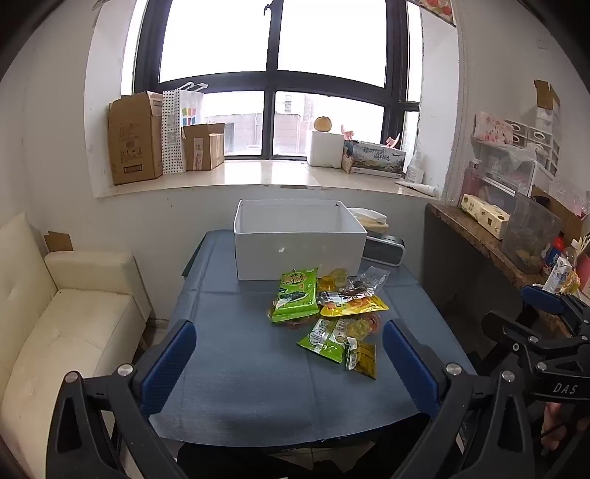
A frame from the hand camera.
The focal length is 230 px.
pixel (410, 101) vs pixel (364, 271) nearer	Pixel (364, 271)
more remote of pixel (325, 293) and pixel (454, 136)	Pixel (454, 136)
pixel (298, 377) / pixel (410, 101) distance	140 cm
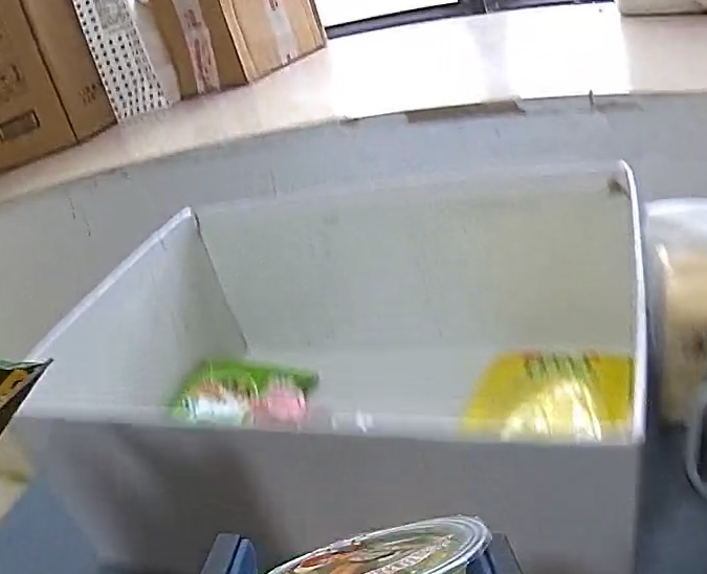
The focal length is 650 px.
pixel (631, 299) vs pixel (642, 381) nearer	Pixel (642, 381)
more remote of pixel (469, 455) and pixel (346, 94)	Pixel (346, 94)
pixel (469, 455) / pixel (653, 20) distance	67 cm
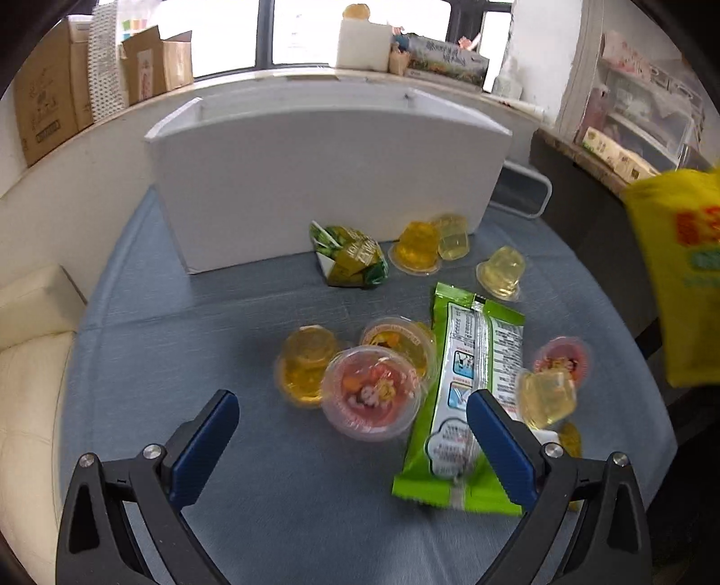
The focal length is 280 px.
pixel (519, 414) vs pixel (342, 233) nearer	Pixel (519, 414)
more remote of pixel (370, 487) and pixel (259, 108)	Pixel (259, 108)
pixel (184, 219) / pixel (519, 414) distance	25 cm
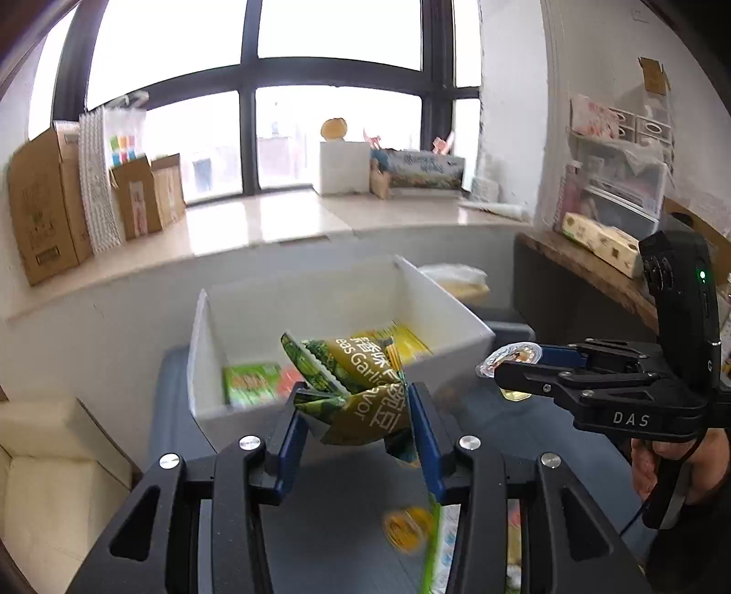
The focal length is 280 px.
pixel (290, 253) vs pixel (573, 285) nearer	Pixel (290, 253)
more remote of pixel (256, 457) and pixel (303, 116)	Pixel (303, 116)
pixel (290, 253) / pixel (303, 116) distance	68 cm
